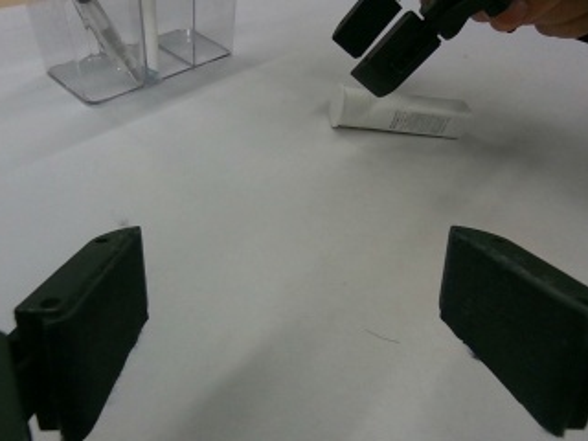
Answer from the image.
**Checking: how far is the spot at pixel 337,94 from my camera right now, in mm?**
258 mm

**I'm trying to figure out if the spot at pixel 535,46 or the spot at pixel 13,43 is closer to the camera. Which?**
The spot at pixel 13,43

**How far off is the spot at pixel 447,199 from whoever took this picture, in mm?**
235 mm

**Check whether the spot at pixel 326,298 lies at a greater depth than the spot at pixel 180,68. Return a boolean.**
False

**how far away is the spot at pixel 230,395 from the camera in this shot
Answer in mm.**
139 mm

